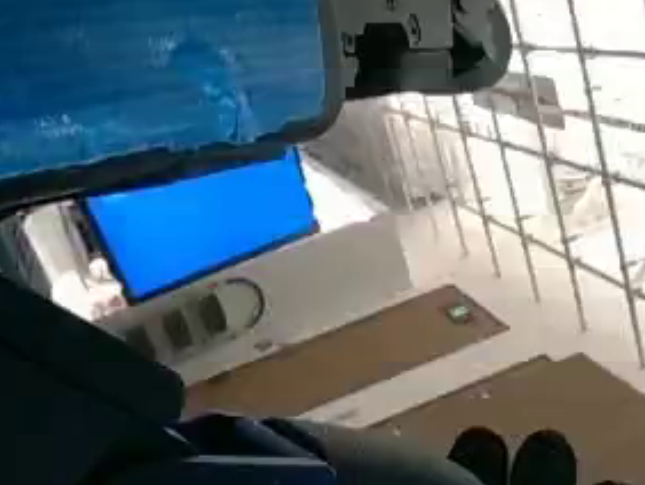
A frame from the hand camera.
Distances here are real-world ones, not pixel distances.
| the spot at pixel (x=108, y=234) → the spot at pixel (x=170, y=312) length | 3.34 meters. |
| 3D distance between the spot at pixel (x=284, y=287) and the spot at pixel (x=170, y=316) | 0.62 meters. |
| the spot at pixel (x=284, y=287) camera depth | 4.80 meters. |
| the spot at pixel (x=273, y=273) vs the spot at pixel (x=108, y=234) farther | The spot at pixel (x=273, y=273). |
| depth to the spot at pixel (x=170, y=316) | 4.73 meters. |
